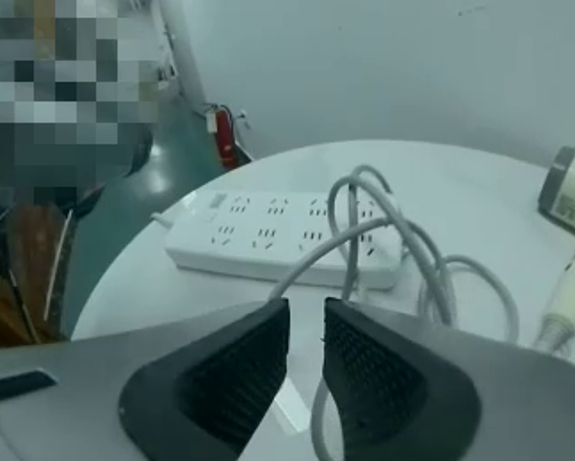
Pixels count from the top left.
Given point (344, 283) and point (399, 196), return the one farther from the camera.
Point (399, 196).

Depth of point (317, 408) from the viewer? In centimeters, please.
16.8 cm.

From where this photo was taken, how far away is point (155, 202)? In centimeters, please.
188.2 cm.

